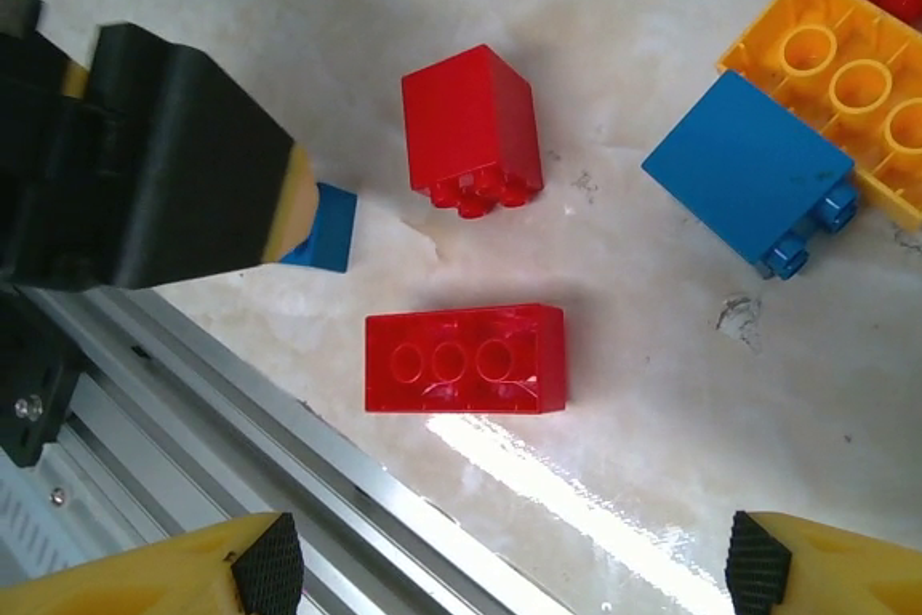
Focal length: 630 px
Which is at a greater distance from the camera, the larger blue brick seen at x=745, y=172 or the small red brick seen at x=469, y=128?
the small red brick

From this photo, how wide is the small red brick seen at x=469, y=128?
4.3 centimetres

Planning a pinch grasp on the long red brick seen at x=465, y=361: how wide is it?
3.1 centimetres

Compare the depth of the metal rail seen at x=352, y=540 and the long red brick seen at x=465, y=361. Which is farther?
the metal rail

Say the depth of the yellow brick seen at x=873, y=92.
15.0 centimetres

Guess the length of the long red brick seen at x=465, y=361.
6.7 centimetres

